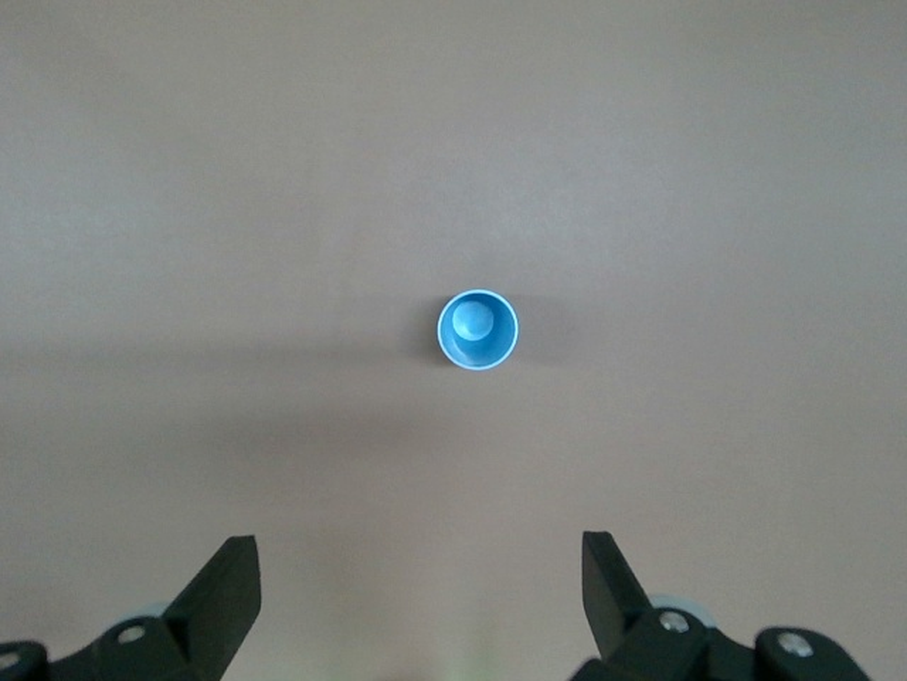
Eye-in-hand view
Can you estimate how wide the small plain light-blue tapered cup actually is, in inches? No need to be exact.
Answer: 3 inches.
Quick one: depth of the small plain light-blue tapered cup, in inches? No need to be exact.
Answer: 25 inches.
